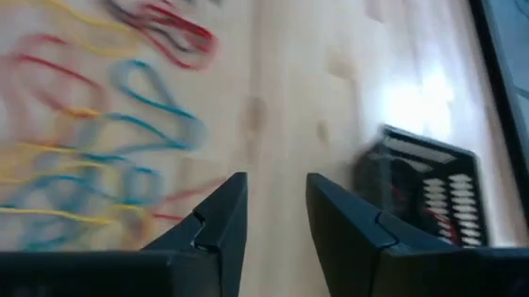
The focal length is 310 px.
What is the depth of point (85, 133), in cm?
20.9
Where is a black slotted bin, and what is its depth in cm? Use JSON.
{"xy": [414, 173], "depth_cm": 29.3}
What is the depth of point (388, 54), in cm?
36.0
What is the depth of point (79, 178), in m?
0.199
